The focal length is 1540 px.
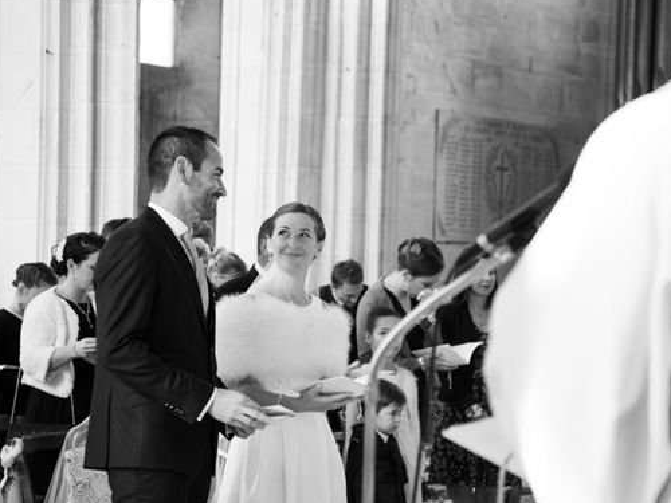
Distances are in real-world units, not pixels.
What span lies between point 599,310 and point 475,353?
5.51 metres

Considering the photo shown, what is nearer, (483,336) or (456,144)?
(483,336)

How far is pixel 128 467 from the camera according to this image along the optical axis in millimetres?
4318

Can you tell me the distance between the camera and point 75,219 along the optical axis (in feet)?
29.0

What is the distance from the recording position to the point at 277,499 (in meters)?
5.40

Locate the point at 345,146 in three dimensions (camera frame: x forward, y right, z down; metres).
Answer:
(11.78, 0.08, -0.80)

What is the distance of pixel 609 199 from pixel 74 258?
5.39m

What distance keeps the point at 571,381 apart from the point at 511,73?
12375 millimetres

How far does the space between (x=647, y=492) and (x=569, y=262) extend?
0.85 ft

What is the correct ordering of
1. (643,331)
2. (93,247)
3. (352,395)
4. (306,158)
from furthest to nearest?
1. (306,158)
2. (93,247)
3. (352,395)
4. (643,331)

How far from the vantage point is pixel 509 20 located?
13.7 m

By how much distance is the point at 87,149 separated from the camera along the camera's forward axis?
349 inches

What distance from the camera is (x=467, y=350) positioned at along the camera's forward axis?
21.3ft

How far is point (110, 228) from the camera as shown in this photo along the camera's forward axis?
754cm

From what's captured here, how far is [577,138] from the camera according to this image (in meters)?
14.8

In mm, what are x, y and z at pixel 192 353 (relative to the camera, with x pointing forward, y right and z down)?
(4462, -415, 296)

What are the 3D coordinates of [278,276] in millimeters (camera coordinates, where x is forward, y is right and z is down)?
(5666, -210, 94)

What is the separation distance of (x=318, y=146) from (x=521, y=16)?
3152mm

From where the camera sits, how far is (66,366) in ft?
21.7

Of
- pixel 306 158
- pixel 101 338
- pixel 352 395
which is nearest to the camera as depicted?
pixel 101 338

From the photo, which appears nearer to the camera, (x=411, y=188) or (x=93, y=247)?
(x=93, y=247)

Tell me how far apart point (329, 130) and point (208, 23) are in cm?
287

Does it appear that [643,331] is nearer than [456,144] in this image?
Yes
